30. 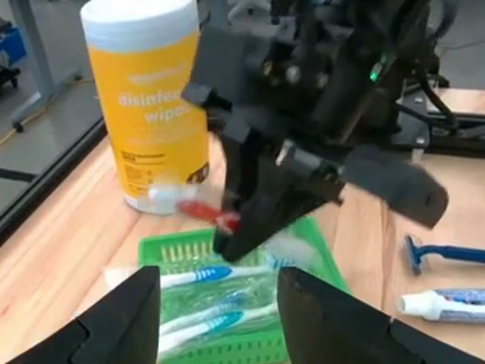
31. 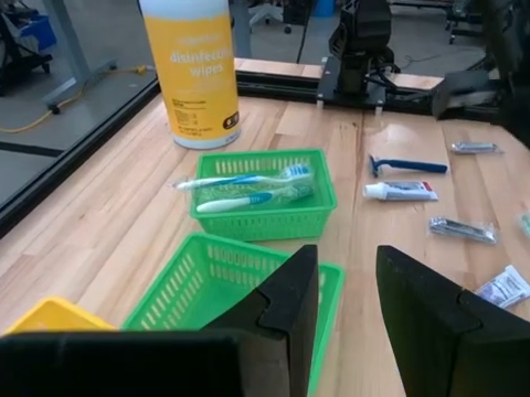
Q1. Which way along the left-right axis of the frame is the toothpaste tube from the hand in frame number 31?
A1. right

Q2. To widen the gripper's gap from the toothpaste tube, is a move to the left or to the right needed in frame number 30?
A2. left

